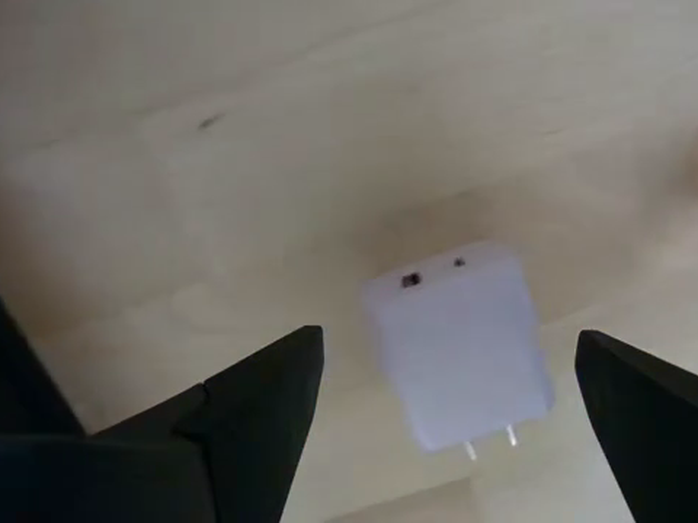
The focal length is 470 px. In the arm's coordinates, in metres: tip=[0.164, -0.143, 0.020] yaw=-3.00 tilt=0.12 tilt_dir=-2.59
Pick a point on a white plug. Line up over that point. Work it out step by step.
White plug: at (461, 345)
Going straight down, the gripper lands at: (441, 332)
Error right in the image: about 0.005 m
Error up in the image: about -0.004 m
Image right, in the arm's axes = (cos(yaw), sin(yaw)) = (cos(-3.00), sin(-3.00)) = (-0.990, -0.141)
Image up, in the arm's axes = (-sin(yaw), cos(yaw)) = (0.141, -0.990)
Move = error right * image right + error up * image up = 0.005 * (-0.990, -0.141) + (-0.004) * (0.141, -0.990) = (-0.006, 0.003) m
Goal = tip + move = (0.164, -0.143) + (-0.006, 0.003) = (0.158, -0.140) m
Distance to move = sqrt((-0.006)^2 + 0.003^2) = 0.007 m
Lined up before the move (within 0.02 m)? 0.007 < 0.02, so yes
